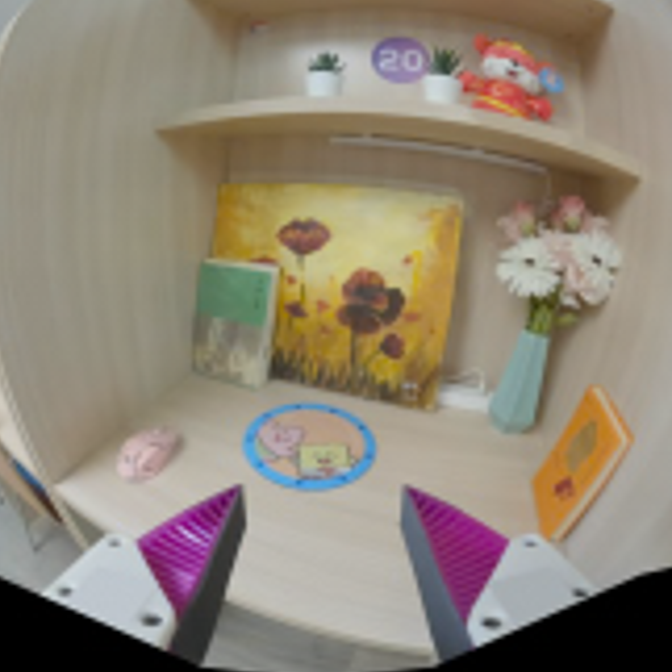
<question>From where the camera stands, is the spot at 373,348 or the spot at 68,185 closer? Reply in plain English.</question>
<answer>In the comparison between the spot at 373,348 and the spot at 68,185, the closer to the camera is the spot at 68,185.</answer>
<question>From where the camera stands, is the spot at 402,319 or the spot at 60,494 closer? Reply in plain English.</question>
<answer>In the comparison between the spot at 402,319 and the spot at 60,494, the closer to the camera is the spot at 60,494.</answer>
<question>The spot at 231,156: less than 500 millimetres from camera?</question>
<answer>Nope.</answer>
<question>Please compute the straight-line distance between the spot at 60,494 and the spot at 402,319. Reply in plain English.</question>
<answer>distance from the spot at 60,494 to the spot at 402,319 is roughly 659 millimetres</answer>
